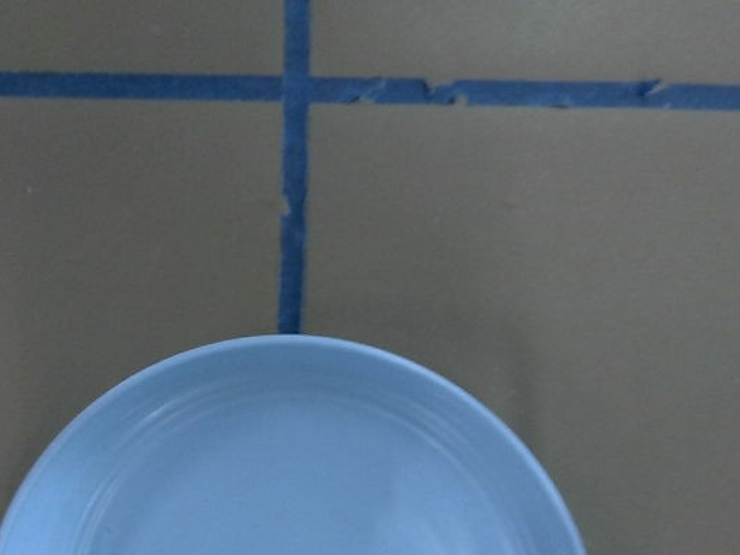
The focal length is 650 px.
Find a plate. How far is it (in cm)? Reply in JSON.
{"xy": [276, 503], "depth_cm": 23.4}
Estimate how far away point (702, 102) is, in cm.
24.0
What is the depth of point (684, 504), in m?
0.237
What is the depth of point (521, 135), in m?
0.240
